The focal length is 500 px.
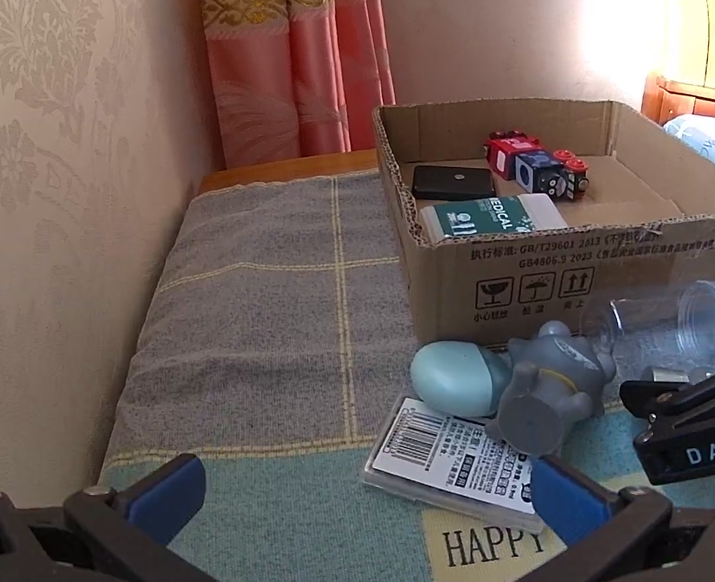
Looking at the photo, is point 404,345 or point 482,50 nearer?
point 404,345

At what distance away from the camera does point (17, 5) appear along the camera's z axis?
7.61 inches

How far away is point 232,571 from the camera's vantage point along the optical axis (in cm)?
19.0

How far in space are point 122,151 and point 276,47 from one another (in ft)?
0.845

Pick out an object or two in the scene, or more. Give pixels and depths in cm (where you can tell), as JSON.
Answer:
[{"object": "cardboard box", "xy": [608, 272], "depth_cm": 25.1}, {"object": "grey figurine", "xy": [548, 386], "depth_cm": 19.8}, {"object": "pink curtain", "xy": [293, 44], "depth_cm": 53.6}, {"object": "white barcode packet", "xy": [455, 466], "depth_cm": 21.4}, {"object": "clear empty jar", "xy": [670, 326]}]

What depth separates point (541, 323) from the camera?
0.270 m

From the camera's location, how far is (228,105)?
1.871 feet

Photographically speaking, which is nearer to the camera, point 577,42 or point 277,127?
point 277,127

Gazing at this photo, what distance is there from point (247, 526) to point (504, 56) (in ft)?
3.833

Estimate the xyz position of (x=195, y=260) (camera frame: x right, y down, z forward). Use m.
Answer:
(-0.126, -0.026, 0.377)

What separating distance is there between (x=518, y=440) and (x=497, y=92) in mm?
1110

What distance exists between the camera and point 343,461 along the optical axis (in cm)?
23.4

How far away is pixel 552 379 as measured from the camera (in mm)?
201

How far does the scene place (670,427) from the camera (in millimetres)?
137

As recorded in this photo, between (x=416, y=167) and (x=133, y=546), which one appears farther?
(x=416, y=167)

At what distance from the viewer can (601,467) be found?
21.3 cm

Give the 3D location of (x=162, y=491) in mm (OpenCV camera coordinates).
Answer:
(-46, 46, 105)

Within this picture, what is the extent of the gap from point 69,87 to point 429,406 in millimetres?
290
